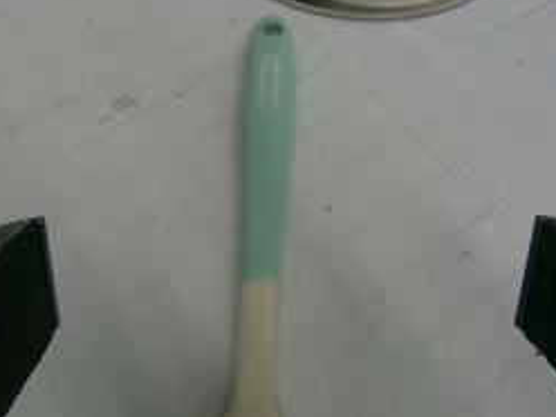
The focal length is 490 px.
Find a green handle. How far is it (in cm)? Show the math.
Position in the image: (270, 68)
Edges: (243, 147), (290, 149)
Span in the image = √((290 − 243)² + (149 − 147)²) = 47 px
Real span ≈ 1.6 cm
Depth = focal length × real span ÷ span in the image = 490 × 1.6 ÷ 47 = 16.7 cm
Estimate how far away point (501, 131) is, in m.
0.168
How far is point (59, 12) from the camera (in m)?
0.197
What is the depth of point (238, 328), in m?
0.142
